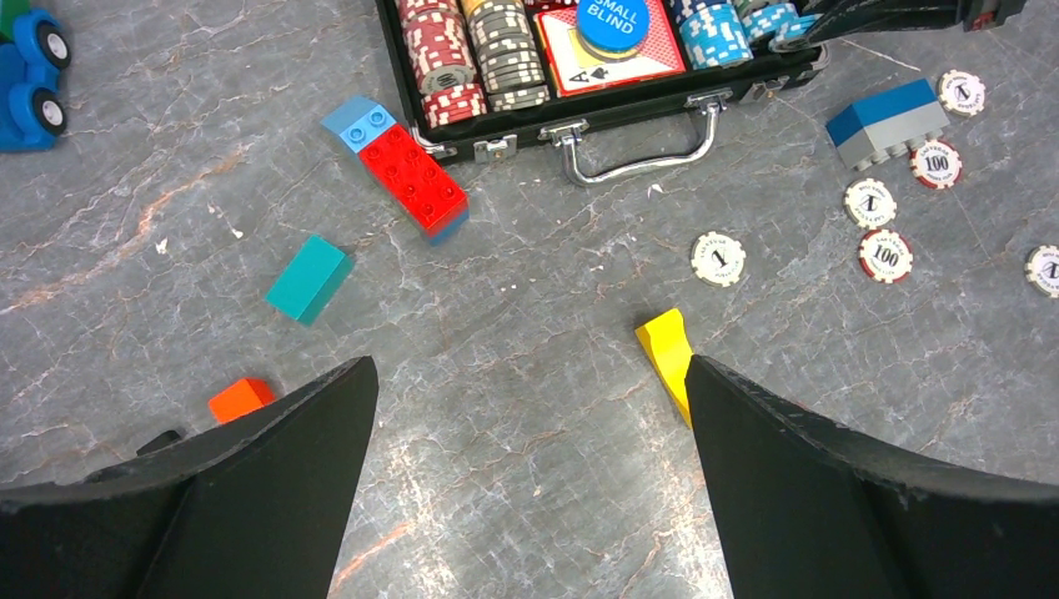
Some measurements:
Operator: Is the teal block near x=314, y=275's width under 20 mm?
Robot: No
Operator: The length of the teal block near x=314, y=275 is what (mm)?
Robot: My estimate is 50 mm.
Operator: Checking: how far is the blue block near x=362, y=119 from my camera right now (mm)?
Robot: Depth: 325 mm.
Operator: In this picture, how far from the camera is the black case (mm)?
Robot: About 344 mm from the camera.
